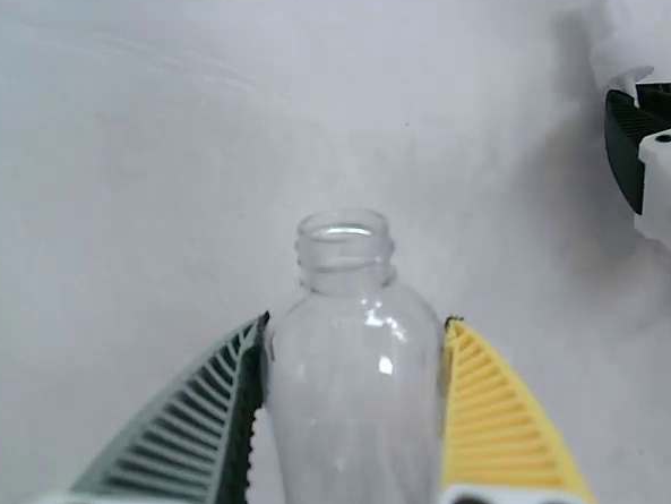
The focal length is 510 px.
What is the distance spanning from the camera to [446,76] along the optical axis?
0.865 ft

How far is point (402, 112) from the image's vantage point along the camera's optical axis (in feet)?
0.875

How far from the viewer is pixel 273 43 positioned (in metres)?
0.282

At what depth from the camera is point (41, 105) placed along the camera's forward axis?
304 mm

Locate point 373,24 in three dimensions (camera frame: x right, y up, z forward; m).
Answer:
(0.020, 0.120, 0.272)

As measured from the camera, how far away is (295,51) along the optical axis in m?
0.279

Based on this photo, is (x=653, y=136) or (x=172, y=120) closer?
(x=653, y=136)

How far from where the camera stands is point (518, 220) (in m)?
0.254

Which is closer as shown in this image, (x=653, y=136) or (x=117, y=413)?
(x=653, y=136)

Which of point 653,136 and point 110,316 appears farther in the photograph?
point 110,316

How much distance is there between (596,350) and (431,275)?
0.085 metres

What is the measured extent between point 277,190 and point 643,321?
0.191 meters

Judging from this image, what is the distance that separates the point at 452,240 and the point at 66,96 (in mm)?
238

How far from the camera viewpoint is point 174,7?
0.964 ft

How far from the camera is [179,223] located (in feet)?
0.937

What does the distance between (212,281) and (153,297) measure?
0.119 feet

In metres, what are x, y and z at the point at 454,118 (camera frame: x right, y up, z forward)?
(0.060, 0.068, 0.262)

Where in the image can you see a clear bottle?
(356, 427)
